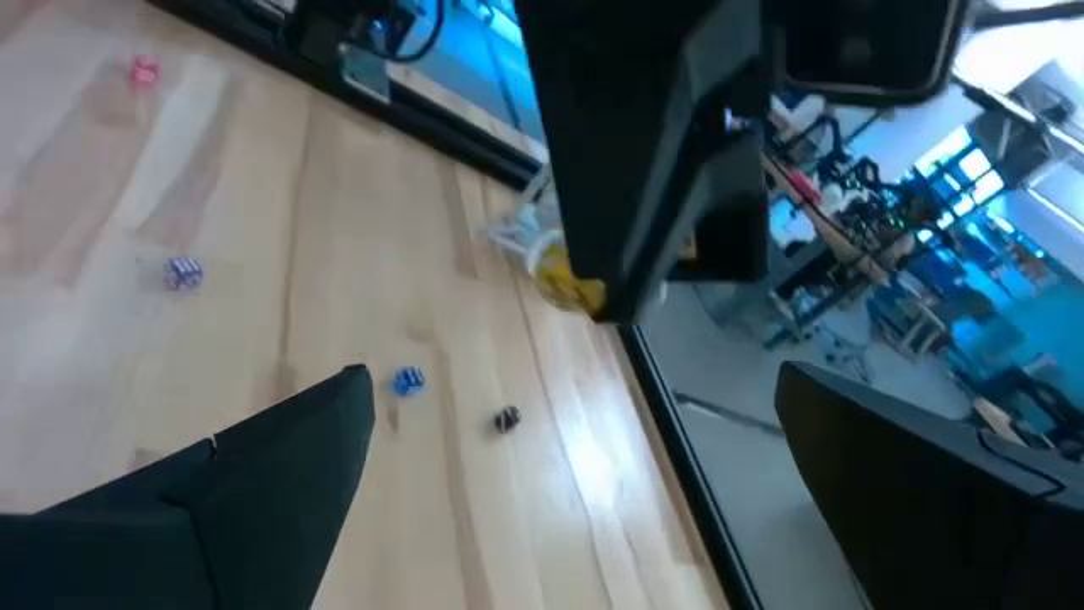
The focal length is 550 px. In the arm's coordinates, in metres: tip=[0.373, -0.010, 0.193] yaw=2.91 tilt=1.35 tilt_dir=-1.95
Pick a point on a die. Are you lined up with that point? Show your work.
Die: at (508, 419)
Where the gripper would land, going straight down: below the picture
Gap right in the picture: about 0.095 m
Gap up in the picture: about 0.191 m
Picture right, in the arm's axes = (cos(yaw), sin(yaw)) = (cos(2.91), sin(2.91)) = (-0.973, 0.230)
Picture up, in the arm's axes = (-sin(yaw), cos(yaw)) = (-0.230, -0.973)
Move = gap right * picture right + gap up * picture up = 0.095 * (-0.973, 0.230) + 0.191 * (-0.230, -0.973) = (-0.136, -0.164) m
Target = tip + move = (0.373, -0.010) + (-0.136, -0.164) = (0.237, -0.174) m
Distance to move = sqrt((-0.136)^2 + (-0.164)^2) = 0.213 m
Lined up (within 0.02 m)? 0.213 >= 0.02, so no
